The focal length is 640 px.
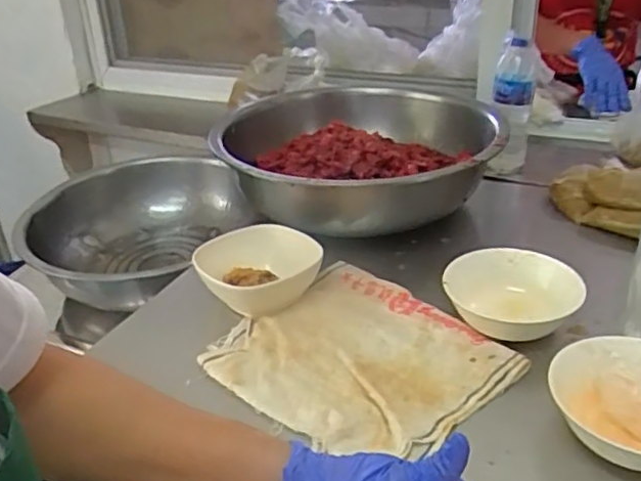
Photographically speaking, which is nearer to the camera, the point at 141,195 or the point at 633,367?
the point at 633,367

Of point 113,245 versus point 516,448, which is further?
point 113,245

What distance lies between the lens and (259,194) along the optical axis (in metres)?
0.828

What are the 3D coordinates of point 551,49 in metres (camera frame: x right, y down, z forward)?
(0.486, -0.401, 1.343)

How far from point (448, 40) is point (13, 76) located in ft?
3.498

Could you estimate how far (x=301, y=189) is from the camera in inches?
30.35

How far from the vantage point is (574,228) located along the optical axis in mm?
873

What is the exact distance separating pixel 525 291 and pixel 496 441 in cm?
21.3

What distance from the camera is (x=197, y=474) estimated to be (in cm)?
39.8

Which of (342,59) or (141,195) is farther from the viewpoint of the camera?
(342,59)

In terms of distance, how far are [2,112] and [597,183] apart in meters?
1.458

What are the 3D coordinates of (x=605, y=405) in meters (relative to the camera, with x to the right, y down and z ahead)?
(0.243, 0.141, 0.545)

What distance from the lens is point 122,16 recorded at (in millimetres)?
1526

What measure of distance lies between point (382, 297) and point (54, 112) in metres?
1.028

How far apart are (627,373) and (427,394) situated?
0.173 meters

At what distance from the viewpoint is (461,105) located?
99.9 centimetres

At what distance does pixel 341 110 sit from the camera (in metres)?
1.049

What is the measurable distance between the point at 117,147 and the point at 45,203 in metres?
0.396

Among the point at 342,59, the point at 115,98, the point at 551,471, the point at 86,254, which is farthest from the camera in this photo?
the point at 115,98

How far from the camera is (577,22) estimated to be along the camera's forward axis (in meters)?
1.316

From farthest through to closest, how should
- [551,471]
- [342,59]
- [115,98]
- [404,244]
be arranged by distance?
[115,98]
[342,59]
[404,244]
[551,471]

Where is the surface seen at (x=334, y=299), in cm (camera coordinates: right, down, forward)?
(1.7, 6.7, 73.6)

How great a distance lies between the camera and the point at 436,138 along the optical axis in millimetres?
1035
